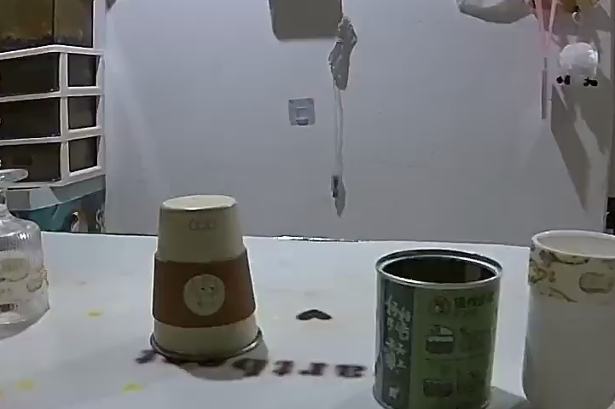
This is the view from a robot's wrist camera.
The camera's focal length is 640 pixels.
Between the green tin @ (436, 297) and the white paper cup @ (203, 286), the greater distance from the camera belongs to the white paper cup.
